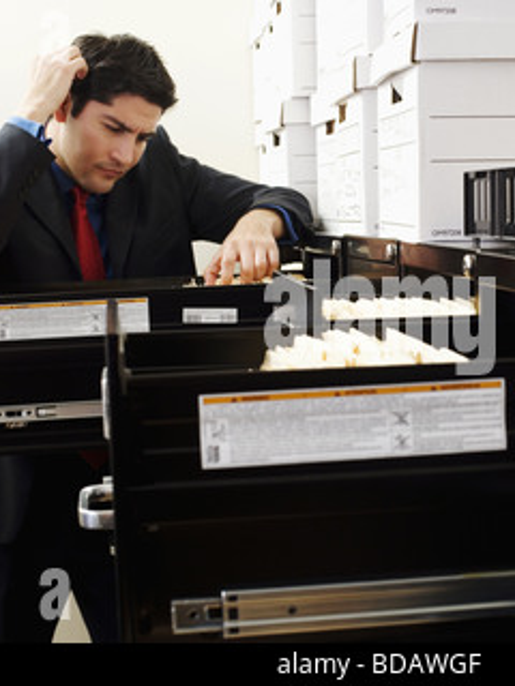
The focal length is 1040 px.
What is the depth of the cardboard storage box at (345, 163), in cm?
186.7
